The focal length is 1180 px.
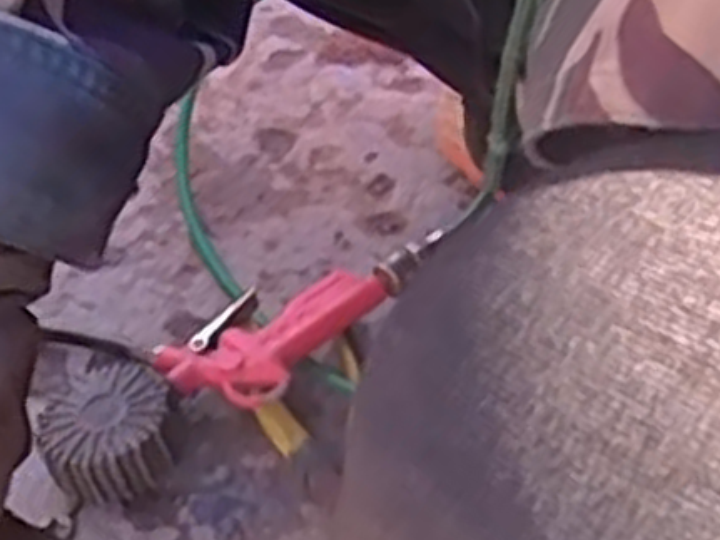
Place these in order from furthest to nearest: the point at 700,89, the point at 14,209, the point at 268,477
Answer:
the point at 268,477
the point at 14,209
the point at 700,89

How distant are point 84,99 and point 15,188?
30mm

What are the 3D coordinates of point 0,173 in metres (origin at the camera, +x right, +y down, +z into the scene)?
(-0.092, -0.025, 0.313)

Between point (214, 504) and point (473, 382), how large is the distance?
0.497 meters

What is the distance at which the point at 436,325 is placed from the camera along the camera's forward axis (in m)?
0.158

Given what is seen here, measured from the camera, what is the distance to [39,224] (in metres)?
0.328

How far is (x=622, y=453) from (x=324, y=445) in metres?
0.514

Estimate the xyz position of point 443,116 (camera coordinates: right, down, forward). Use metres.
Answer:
(0.056, -0.104, 0.797)

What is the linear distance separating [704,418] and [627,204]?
0.034 meters

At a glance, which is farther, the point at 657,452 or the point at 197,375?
the point at 197,375

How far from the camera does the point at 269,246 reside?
759 mm

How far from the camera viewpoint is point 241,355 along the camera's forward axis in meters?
0.652

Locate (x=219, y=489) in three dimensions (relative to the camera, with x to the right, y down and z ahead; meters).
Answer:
(-0.073, 0.115, 0.634)

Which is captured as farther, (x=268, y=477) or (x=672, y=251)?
(x=268, y=477)

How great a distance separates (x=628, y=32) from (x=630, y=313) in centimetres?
6.2

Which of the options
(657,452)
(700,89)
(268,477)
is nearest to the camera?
(657,452)

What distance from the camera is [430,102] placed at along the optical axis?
33.29 inches

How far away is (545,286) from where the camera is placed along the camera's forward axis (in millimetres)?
149

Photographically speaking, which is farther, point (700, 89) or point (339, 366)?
point (339, 366)

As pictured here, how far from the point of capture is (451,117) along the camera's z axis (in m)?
0.791

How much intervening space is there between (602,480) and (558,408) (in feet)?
0.033

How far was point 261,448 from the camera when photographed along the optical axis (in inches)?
25.62

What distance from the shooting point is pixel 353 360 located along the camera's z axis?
0.667 m
